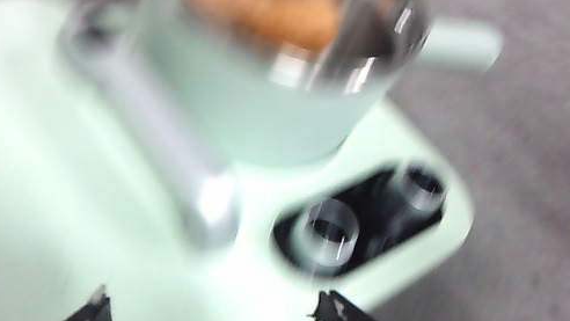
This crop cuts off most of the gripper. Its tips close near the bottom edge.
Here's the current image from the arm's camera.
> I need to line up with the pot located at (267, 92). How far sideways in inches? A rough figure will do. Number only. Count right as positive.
+1
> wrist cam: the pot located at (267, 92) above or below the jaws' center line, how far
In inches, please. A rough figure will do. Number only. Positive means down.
-1
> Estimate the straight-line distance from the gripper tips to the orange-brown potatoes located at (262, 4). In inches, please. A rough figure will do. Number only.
8
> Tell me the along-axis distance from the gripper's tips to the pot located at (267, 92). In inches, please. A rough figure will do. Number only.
6
